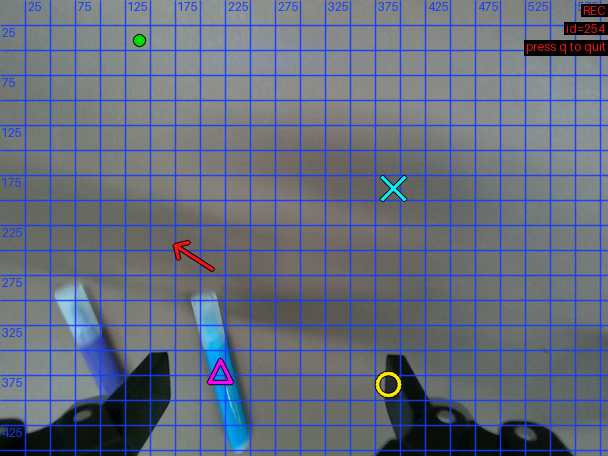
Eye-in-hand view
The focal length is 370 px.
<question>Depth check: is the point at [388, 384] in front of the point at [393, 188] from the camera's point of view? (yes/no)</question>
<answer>yes</answer>
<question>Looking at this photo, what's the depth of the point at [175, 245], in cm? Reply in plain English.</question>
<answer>Depth: 21.4 centimeters.</answer>
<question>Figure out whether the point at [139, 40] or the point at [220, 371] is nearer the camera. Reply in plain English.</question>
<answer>I'd say the point at [139, 40].</answer>
